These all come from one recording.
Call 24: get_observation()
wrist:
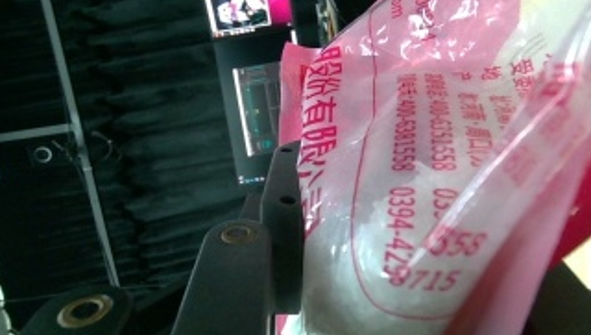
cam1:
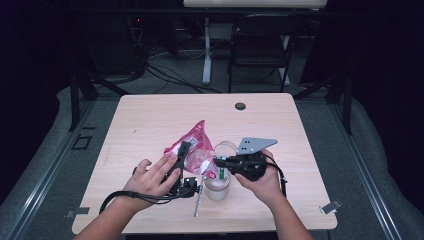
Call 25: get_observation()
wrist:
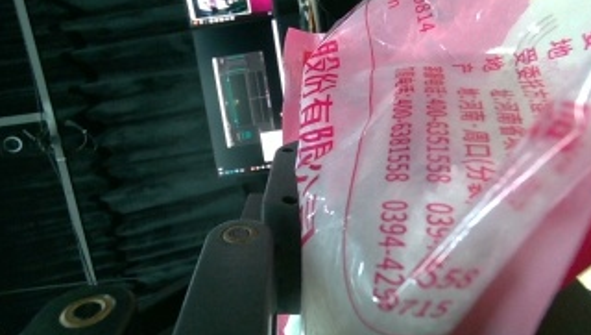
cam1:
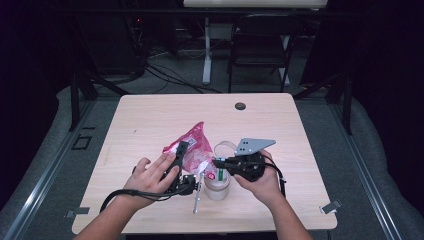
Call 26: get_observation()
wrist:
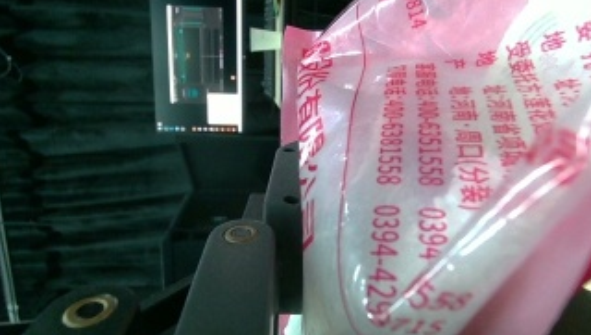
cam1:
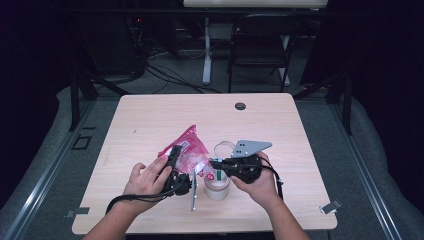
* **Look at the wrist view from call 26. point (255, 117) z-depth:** 2.67 m
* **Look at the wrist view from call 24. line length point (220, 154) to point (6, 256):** 2.18 m
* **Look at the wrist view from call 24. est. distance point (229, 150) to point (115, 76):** 1.11 m
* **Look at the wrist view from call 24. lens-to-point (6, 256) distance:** 3.67 m
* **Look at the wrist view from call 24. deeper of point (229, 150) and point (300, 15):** point (229, 150)
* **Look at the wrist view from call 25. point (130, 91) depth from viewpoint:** 3.19 m
